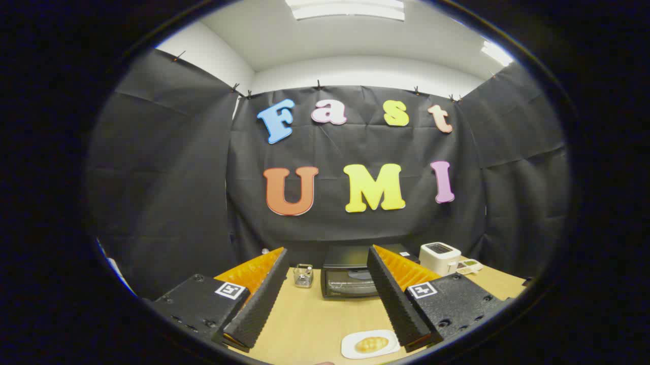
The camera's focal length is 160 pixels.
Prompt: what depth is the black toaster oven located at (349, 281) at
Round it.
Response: The depth is 47 cm.

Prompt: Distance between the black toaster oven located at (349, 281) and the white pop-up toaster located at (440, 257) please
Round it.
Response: Best guess: 38 cm.

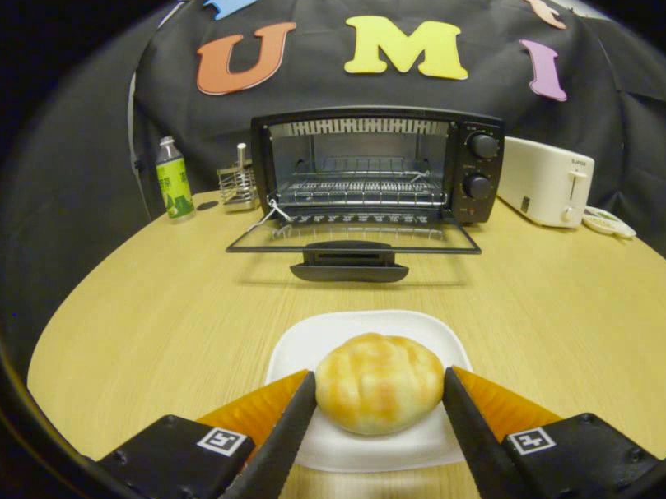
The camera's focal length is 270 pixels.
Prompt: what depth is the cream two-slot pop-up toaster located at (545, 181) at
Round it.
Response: The depth is 32 cm.

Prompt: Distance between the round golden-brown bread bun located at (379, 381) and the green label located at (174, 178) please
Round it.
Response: Best guess: 53 cm.

